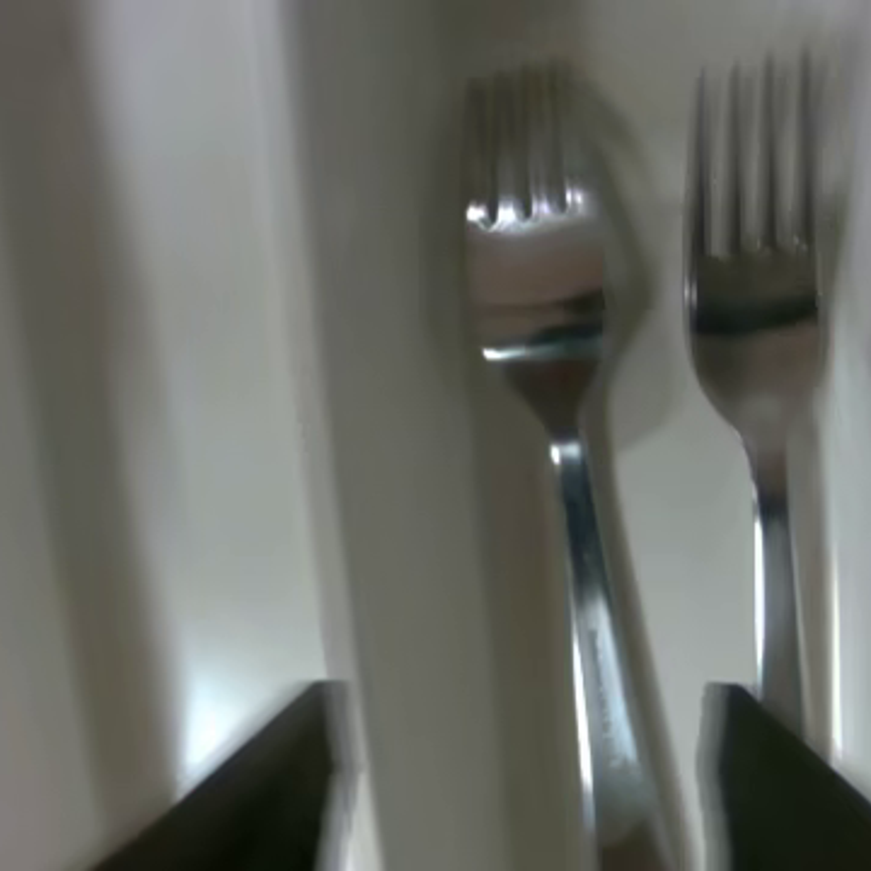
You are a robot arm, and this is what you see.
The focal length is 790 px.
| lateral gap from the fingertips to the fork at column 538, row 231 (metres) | 0.004 right |
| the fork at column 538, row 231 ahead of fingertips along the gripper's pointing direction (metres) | 0.085 |
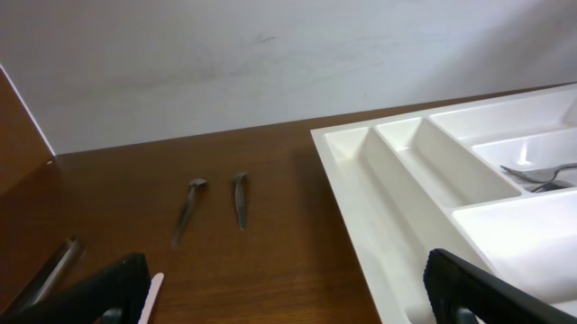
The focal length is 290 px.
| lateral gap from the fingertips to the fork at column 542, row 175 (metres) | 0.312 right |
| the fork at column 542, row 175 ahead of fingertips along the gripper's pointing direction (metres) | 0.245 |
